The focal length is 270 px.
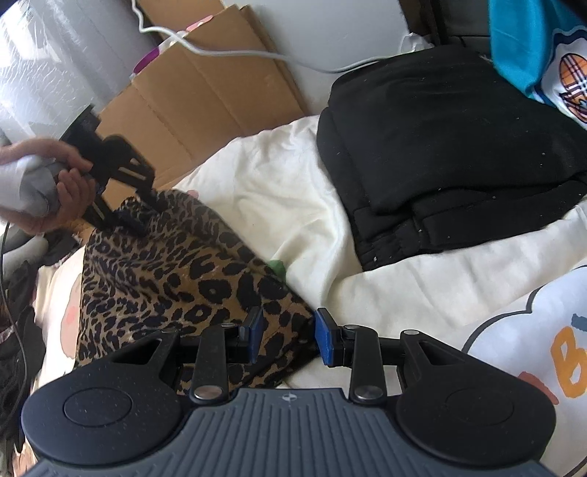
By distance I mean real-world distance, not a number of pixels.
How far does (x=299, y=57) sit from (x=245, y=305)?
0.37m

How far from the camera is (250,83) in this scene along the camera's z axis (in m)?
0.37

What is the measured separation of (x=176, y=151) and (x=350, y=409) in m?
0.54

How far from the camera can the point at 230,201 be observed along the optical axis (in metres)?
0.31

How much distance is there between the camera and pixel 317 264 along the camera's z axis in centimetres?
20.9

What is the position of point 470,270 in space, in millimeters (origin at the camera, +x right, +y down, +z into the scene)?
(116, 12, 151)

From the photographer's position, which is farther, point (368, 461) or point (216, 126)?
point (216, 126)

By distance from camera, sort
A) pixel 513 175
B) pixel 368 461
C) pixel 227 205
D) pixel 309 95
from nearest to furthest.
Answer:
pixel 368 461, pixel 513 175, pixel 227 205, pixel 309 95

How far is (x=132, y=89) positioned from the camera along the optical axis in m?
0.36

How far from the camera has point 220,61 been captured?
0.34 meters

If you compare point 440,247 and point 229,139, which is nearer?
point 440,247

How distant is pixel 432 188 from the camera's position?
168 mm

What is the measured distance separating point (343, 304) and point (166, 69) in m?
0.44

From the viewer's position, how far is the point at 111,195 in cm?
56.8

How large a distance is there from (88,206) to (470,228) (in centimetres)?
35.8

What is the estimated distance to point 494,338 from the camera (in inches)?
4.54

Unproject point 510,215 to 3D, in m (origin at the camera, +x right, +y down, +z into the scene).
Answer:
(0.152, -0.025, 0.146)
